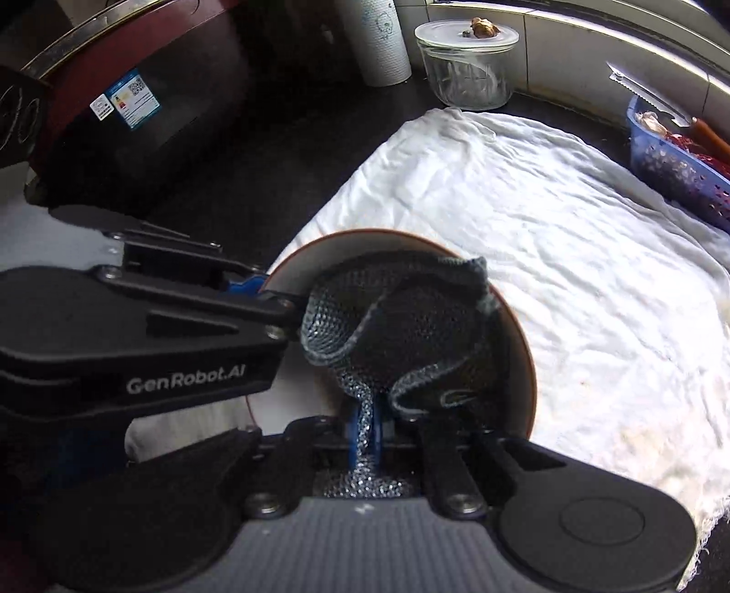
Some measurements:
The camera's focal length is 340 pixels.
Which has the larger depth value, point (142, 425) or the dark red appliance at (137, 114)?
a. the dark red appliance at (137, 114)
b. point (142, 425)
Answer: a. the dark red appliance at (137, 114)
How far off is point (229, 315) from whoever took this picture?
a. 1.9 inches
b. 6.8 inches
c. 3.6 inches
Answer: c. 3.6 inches
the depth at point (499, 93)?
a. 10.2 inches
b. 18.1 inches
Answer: a. 10.2 inches
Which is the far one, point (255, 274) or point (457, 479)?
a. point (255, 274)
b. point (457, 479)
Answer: a. point (255, 274)
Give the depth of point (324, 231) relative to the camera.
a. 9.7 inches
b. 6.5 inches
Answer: a. 9.7 inches
